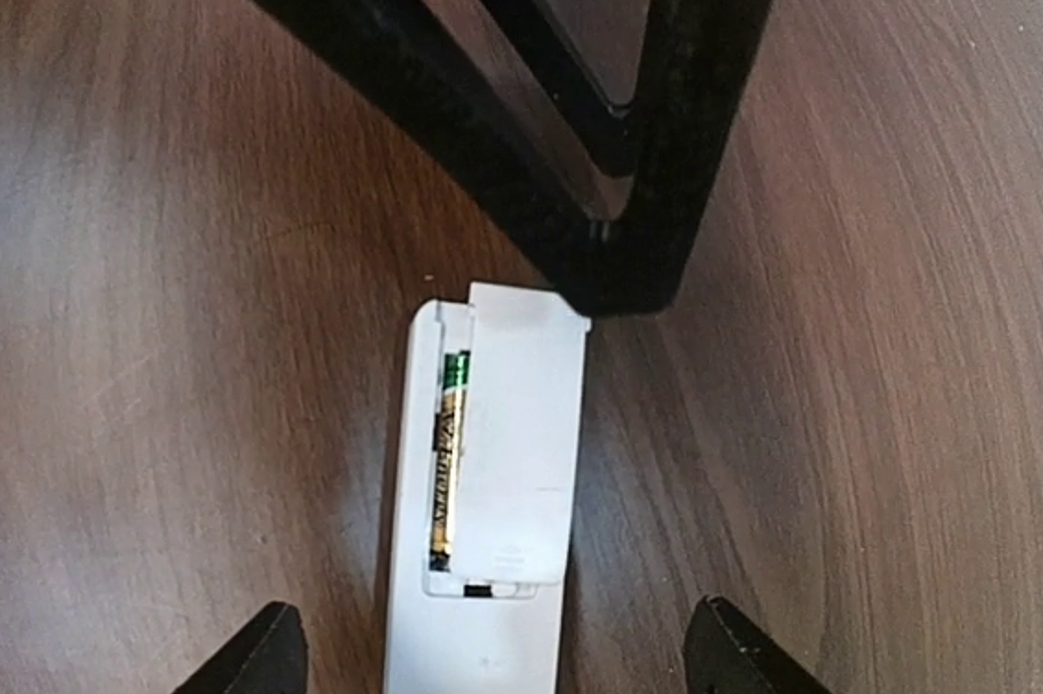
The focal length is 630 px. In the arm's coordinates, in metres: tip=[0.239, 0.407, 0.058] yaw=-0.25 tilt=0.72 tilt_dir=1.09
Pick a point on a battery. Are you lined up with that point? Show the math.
Battery: pixel (455, 377)
Spot straight below the gripper: (473, 611)
Offset right in the picture: about -0.003 m
Offset up in the picture: about 0.048 m
Picture right, in the arm's axes = (cos(yaw), sin(yaw)) = (cos(-0.25), sin(-0.25)) = (0.969, -0.247)
Picture up, in the arm's axes = (-sin(yaw), cos(yaw)) = (0.247, 0.969)
Move = offset right * picture right + offset up * picture up = -0.003 * (0.969, -0.247) + 0.048 * (0.247, 0.969) = (0.009, 0.047) m
Target = tip + move = (0.239, 0.407) + (0.009, 0.047) = (0.248, 0.454) m
Distance to move = sqrt(0.009^2 + 0.047^2) = 0.048 m
Lined up (within 0.02 m)? 0.048 >= 0.02, so no
